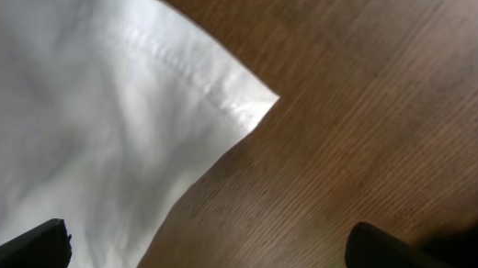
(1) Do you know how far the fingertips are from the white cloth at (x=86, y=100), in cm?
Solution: 8 cm
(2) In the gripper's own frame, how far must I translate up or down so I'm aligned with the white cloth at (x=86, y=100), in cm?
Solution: up 3 cm
